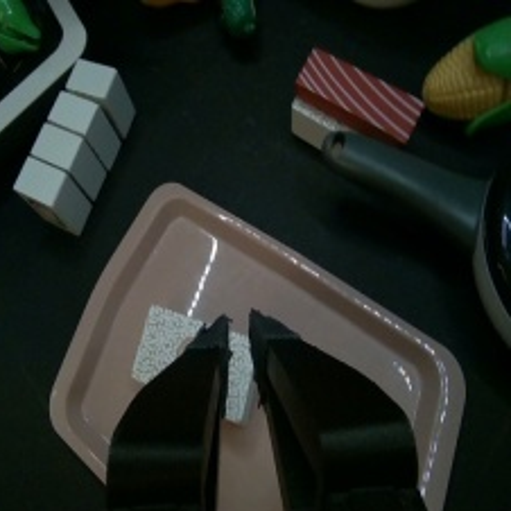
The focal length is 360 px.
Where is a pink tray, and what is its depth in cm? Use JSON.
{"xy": [184, 254], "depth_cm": 24.9}
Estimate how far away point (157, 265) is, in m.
0.25
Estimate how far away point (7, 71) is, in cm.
30.6
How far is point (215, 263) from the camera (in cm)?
24.2
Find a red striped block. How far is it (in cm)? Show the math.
Position in the image: (365, 102)
Endpoints: (301, 70), (411, 127)
Size in pixels = √((411 - 301)² + (127 - 70)²) = 124 px
Actual size ≈ 7.5 cm
Depth = focal length · actual size / size in pixels = 360 · 7.5 / 124 = 21.8 cm
